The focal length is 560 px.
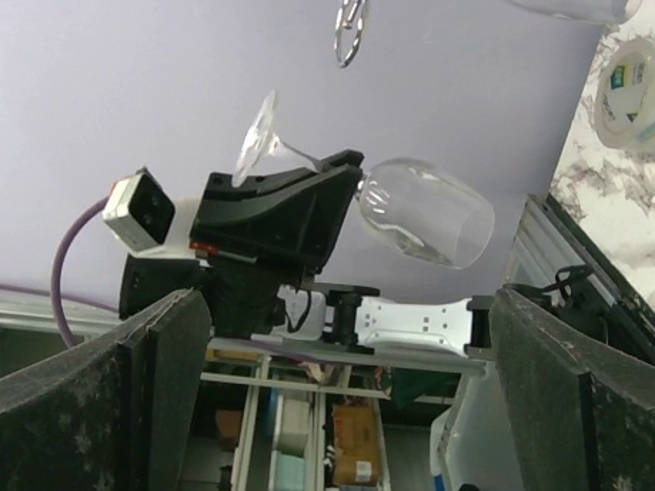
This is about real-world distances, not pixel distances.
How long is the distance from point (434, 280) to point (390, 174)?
53.5 centimetres

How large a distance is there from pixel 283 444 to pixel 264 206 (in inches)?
96.09

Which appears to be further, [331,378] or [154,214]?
[331,378]

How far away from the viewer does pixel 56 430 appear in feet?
0.265

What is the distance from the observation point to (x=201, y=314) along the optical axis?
146 millimetres

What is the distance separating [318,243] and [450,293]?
21.25 inches

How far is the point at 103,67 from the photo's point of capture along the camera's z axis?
0.746m

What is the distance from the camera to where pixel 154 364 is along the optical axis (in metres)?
0.115

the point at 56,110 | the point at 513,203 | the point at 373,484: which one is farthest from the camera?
the point at 373,484

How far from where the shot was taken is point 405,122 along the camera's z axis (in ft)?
2.543

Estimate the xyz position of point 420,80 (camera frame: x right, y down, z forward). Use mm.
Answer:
(126, -225, 748)

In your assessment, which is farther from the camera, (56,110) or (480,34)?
(56,110)

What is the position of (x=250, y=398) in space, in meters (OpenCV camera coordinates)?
(-0.378, 0.760, 2.832)

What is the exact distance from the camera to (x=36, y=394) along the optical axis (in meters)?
0.082

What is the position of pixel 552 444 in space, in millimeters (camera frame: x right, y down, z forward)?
(40, 35, 97)

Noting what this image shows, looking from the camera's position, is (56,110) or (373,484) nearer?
(56,110)

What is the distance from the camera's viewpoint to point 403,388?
8.366 feet

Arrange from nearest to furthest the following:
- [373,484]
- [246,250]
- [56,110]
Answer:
[246,250]
[56,110]
[373,484]

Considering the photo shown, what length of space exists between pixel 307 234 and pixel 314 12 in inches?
16.51

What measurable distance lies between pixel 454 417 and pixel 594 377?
1043 mm

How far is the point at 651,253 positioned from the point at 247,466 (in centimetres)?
237.6

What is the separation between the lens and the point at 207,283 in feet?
1.538

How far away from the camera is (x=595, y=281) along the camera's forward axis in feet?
2.043
